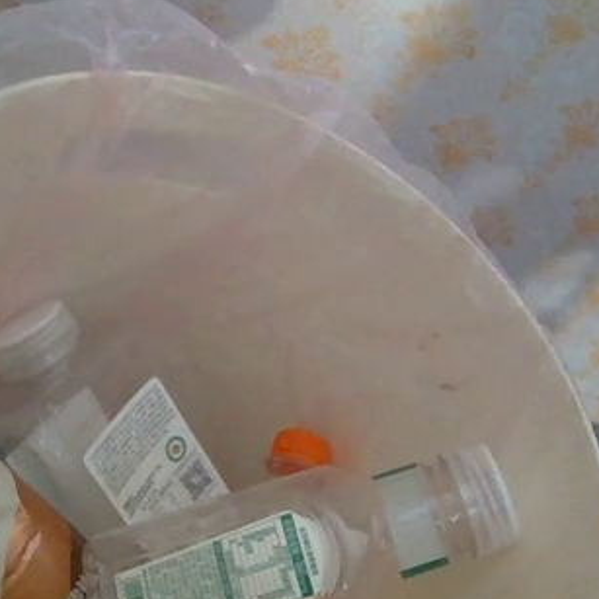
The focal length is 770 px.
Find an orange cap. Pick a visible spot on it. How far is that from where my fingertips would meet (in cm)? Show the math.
Where the fingertips would meet: at (304, 535), depth ≈ 9.4 cm
Orange cap: at (297, 449), depth ≈ 38.0 cm
Forward = object depth - fingertip depth = 38.0 - 9.4 = 28.6 cm
Right of the fingertips ≈ 0.0 cm
Down from the fingertips ≈ 6.3 cm
Total distance = sqrt(forward^2 + right^2 + down^2) = sqrt(28.6^2 + 0.0^2 + 6.3^2) = 29.3 cm
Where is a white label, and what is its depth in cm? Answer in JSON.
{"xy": [151, 465], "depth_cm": 35.7}
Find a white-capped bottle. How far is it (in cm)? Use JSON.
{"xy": [276, 562], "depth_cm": 27.5}
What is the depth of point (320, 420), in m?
0.399
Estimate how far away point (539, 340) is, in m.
0.316
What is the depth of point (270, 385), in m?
0.406
